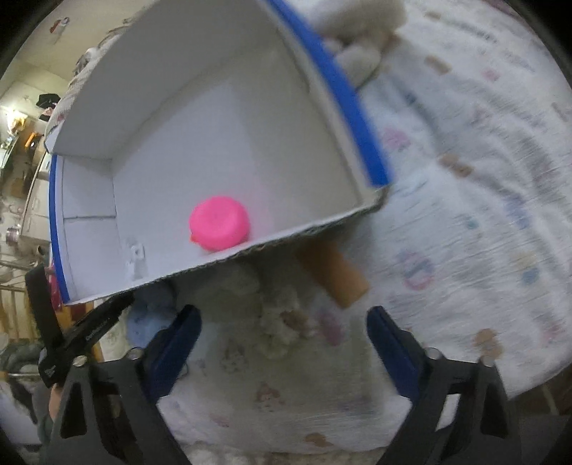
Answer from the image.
In a left-right mirrored copy of the photo, which side of the pale blue plush at <148, 318> is the tan cylinder at <334, 274> on, left or right?

left

Which edge of the photo, right or left, is the pale blue plush at <148, 318> nearer to?

left

